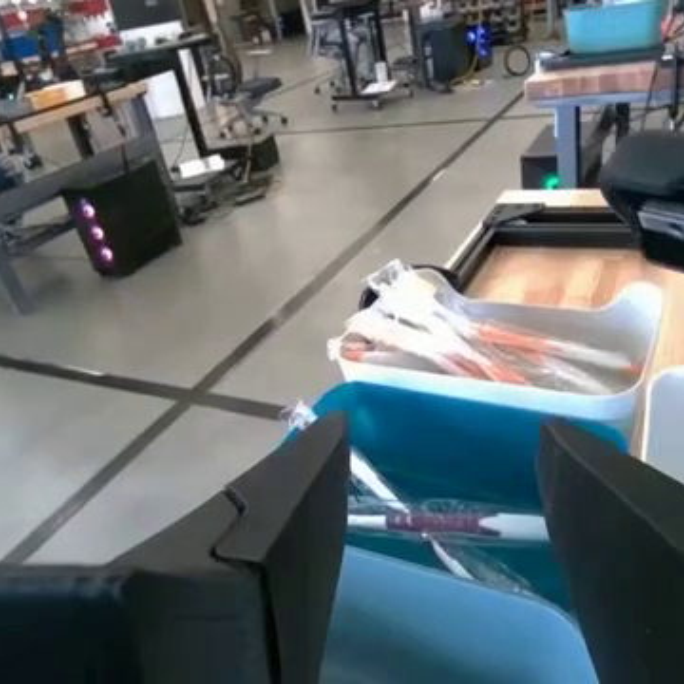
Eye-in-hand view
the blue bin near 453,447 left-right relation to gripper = right
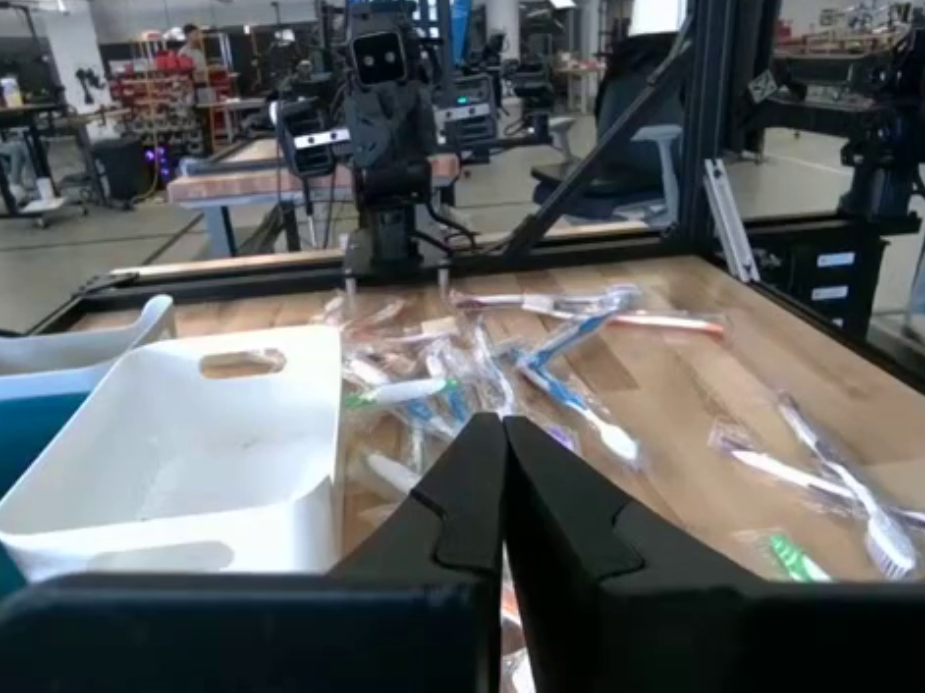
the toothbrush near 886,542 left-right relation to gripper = right
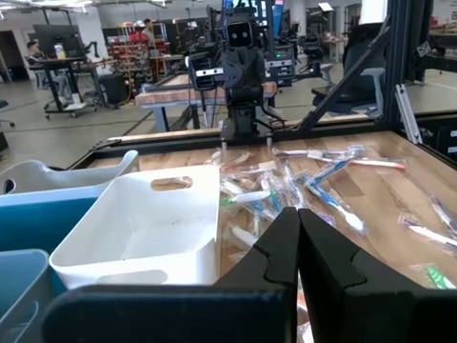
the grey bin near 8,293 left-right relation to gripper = left
